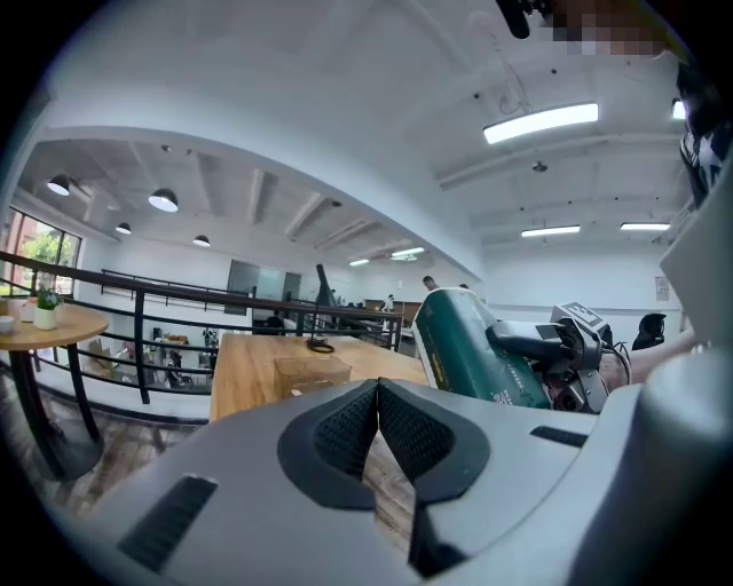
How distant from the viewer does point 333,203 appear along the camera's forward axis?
9.690ft

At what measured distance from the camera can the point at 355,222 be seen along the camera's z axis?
477.9 centimetres

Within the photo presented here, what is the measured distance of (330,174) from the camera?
151.4 cm

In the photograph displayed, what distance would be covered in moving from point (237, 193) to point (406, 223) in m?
4.556

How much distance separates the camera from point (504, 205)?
304.1cm

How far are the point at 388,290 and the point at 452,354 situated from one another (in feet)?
20.162

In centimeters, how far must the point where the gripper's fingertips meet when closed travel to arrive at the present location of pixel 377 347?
116.7

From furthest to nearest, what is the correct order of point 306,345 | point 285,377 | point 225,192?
1. point 225,192
2. point 306,345
3. point 285,377

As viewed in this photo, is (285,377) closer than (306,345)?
Yes

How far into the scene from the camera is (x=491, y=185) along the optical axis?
104.23 inches

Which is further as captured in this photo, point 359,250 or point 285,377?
point 359,250

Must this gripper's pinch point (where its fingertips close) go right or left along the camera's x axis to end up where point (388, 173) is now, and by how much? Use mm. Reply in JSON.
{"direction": "right", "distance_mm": 188}

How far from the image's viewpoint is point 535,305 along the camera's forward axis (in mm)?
3534

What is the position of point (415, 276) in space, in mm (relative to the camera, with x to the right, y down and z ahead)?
(1416, -563, 5912)

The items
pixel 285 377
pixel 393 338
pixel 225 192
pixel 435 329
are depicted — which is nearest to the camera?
pixel 435 329

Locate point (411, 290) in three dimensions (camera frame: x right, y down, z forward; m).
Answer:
(1.291, -0.086, 5.906)

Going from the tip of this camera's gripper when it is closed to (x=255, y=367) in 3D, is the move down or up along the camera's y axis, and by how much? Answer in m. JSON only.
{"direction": "down", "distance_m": 0.239}

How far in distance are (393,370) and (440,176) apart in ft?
11.405

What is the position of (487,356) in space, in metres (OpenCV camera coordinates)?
(0.100, 0.057, 0.133)

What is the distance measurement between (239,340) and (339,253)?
6020mm

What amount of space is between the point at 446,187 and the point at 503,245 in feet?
9.355

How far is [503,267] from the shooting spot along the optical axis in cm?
424.6

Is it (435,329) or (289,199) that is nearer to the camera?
(435,329)

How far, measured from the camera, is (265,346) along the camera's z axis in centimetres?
83.9

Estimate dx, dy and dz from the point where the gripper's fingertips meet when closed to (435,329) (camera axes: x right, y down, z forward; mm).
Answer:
(56, -15, 64)

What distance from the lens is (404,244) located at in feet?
17.570

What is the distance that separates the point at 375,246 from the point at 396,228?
373.8cm
